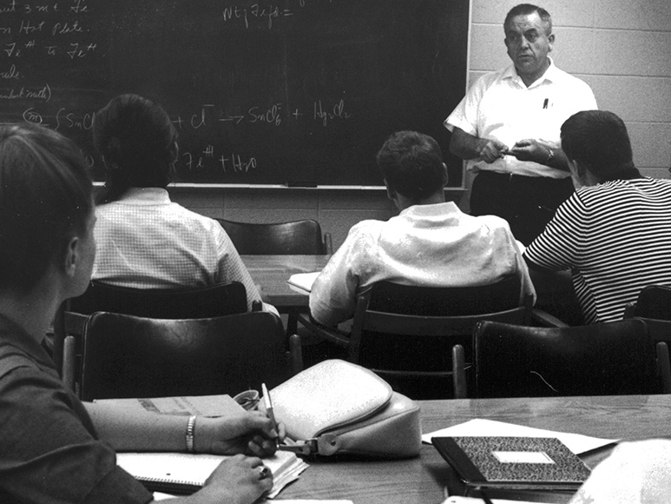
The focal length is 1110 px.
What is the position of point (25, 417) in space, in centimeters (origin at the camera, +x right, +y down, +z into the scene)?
(-34, 18, 120)

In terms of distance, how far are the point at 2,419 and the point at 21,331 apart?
0.13m

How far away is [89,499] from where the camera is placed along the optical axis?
120 centimetres

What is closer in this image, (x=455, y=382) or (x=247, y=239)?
(x=455, y=382)

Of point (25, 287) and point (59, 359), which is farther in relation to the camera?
point (59, 359)

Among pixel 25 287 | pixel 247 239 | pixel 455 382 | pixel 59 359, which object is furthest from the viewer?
pixel 247 239

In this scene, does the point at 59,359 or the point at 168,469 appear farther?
the point at 59,359

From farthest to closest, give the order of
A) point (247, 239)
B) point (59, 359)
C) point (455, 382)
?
point (247, 239), point (59, 359), point (455, 382)

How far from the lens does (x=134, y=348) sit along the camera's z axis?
226 cm

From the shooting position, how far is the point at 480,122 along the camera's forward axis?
5085mm

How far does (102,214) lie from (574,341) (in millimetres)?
1275

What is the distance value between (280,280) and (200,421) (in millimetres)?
1899

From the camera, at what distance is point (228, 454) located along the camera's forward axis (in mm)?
1655

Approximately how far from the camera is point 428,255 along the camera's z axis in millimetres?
3091

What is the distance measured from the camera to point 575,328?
2.33 m

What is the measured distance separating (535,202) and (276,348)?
285 cm

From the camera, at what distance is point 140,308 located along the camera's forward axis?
9.14 ft

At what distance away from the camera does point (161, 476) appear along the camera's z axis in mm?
1542

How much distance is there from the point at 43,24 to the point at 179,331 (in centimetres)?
284

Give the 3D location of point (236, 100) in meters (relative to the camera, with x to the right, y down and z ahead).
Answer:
(-0.44, -0.68, 4.96)

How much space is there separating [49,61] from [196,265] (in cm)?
216

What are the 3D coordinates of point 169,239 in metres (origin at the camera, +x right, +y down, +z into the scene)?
(-0.44, -0.03, 2.91)

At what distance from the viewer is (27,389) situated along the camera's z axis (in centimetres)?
122
